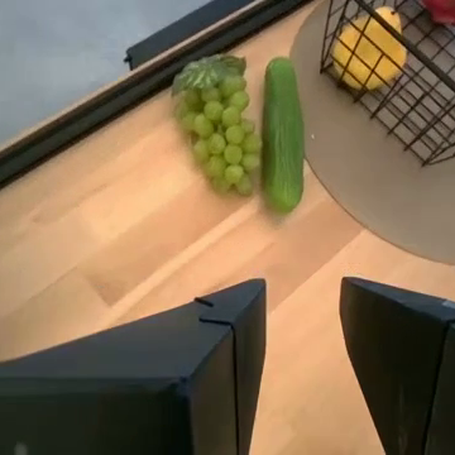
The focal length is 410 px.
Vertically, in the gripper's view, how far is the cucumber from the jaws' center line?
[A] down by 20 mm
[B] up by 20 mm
[B]
